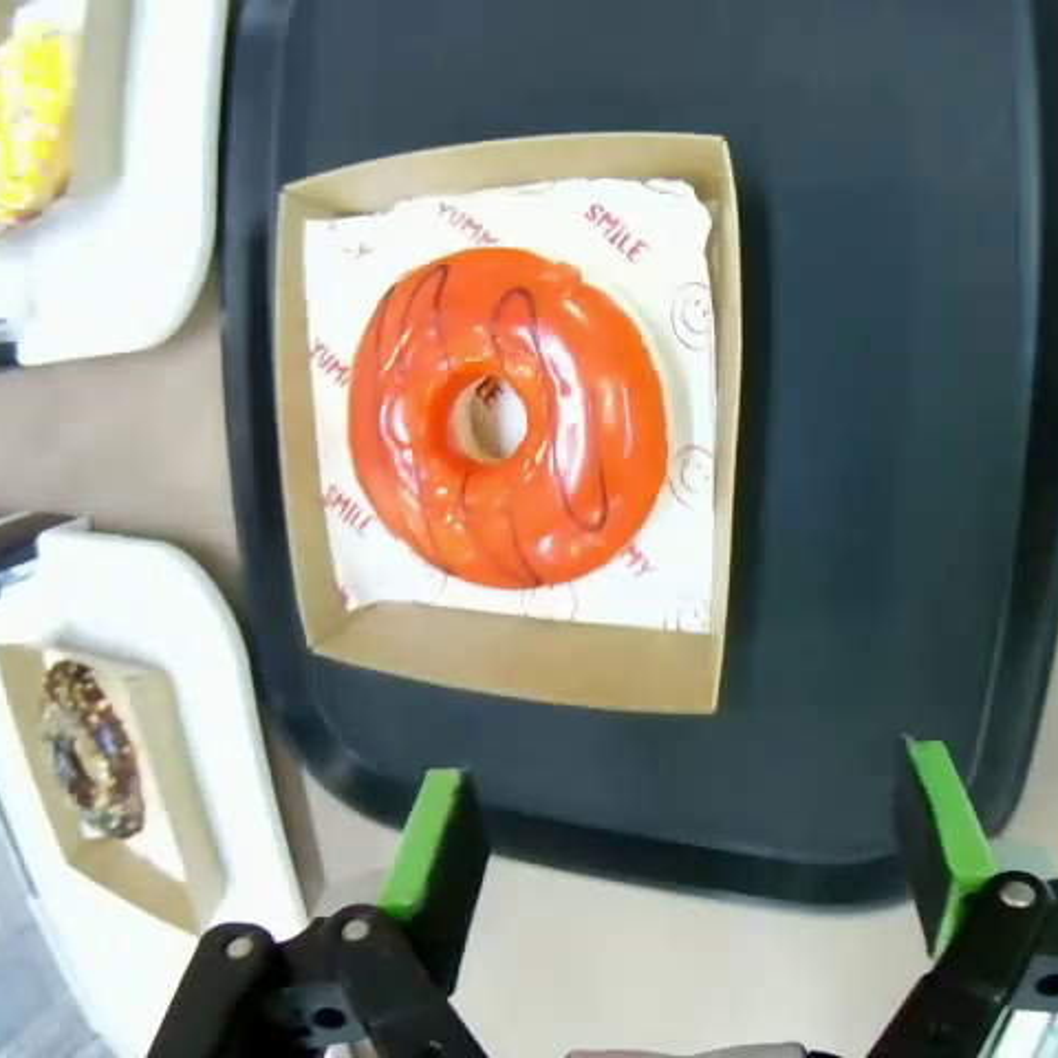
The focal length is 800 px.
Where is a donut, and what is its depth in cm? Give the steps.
Pixel: (538, 516)
Opposite edges: (508, 250), (508, 587)
Apparent size = 587 - 250 = 337 px
Physical size: about 9.4 cm
Distance from the camera = focal length * physical size / apparent size = 800 * 9.4 / 337 = 22.3 cm
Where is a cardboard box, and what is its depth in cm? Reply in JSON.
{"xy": [635, 671], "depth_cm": 23.4}
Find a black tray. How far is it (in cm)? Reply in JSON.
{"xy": [911, 133], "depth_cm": 18.9}
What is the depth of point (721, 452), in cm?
21.1
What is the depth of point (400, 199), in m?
0.21
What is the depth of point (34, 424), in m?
0.32
